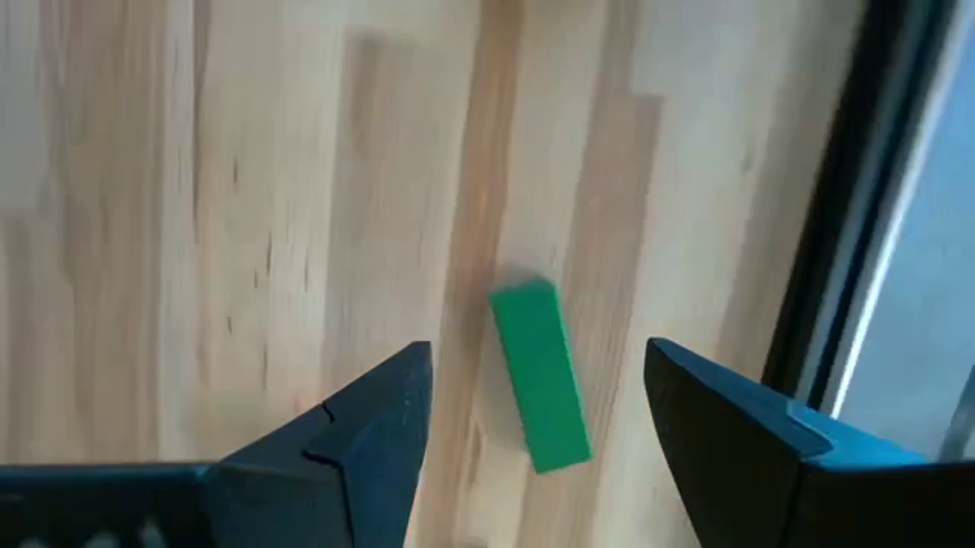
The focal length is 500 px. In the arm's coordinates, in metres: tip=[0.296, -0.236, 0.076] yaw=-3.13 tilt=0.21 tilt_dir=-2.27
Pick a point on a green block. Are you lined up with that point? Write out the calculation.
Green block: at (529, 321)
Going straight down, the gripper lands at: (493, 275)
Gap right in the picture ≈ 0.013 m
Gap up in the picture ≈ -0.016 m
Picture right, in the arm's axes = (cos(yaw), sin(yaw)) = (cos(-3.13), sin(-3.13)) = (-1.000, -0.012)
Picture up, in the arm's axes = (-sin(yaw), cos(yaw)) = (0.012, -1.000)
Move = gap right · picture right + gap up · picture up = 0.013 · (-1.000, -0.012) + (-0.016) · (0.012, -1.000) = (-0.013, 0.016) m
New position = tip + move = (0.296, -0.236) + (-0.013, 0.016) = (0.283, -0.220) m
Length of the move = √((-0.013)² + 0.016²) = 0.021 m
Lined up (within 0.02 m)? 0.021 ≥ 0.02, so no
